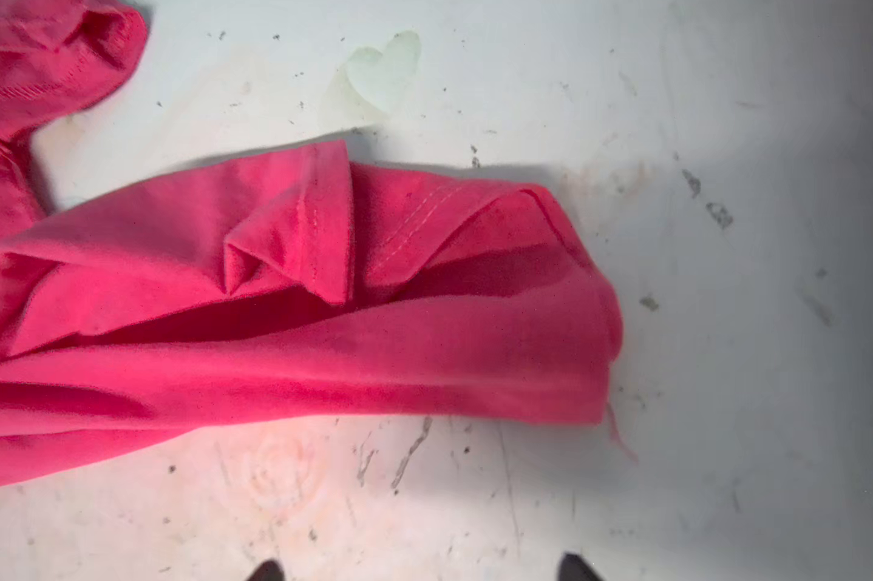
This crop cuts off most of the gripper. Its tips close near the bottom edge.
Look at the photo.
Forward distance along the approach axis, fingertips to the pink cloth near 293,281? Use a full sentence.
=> The pink cloth near 293,281 lies ahead of the gripper tips, along the gripper axis, by 8.9 cm.
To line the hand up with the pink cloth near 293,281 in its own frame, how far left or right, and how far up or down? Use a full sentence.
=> The alignment correction needed for the pink cloth near 293,281 in the gripper's frame is 4.4 cm to the left and 3.7 cm up.
